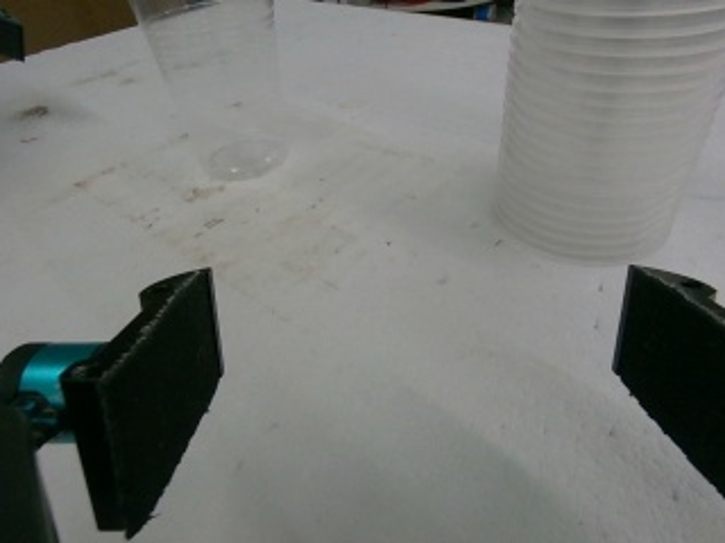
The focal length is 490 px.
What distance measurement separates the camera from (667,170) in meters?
0.16

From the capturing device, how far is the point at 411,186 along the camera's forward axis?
236 mm

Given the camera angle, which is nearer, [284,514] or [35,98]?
[284,514]

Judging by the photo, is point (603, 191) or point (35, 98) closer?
point (603, 191)

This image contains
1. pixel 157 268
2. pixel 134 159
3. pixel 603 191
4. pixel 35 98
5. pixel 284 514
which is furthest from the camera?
pixel 35 98

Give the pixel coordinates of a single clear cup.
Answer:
(207, 84)

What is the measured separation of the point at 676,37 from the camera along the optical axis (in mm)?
136

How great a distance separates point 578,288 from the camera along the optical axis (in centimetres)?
17.4

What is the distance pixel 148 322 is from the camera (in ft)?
0.24

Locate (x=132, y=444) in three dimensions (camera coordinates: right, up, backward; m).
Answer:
(-0.031, -0.023, -0.066)

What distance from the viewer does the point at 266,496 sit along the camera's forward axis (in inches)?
4.99

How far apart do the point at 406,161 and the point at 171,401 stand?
0.20 m

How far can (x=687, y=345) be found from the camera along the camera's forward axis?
0.262 ft

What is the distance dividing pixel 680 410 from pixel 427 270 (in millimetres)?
113

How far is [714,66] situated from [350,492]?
0.16 m

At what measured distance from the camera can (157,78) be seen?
398 mm

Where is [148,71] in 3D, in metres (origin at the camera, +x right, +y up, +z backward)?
(-0.181, 0.170, -0.414)
